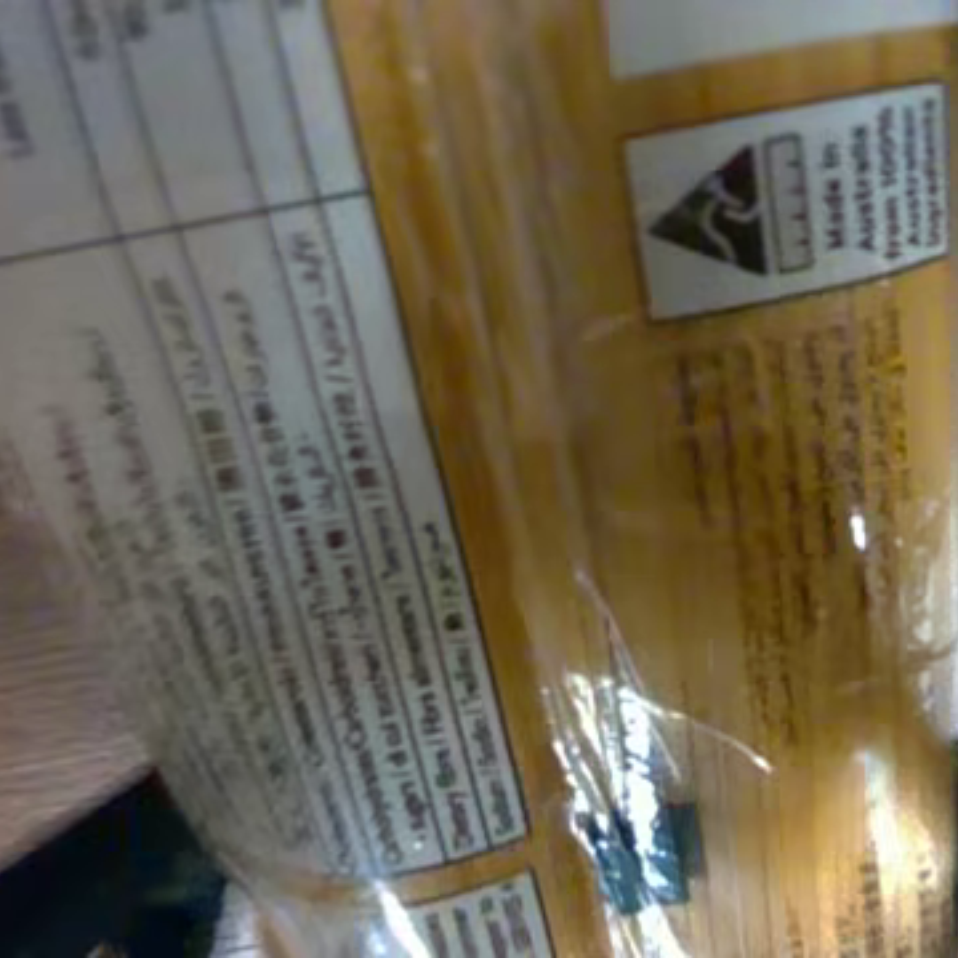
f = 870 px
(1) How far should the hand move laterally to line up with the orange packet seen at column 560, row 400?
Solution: left by 0.002 meters
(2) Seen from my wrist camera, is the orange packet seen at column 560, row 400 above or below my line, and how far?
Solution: up by 0.053 meters
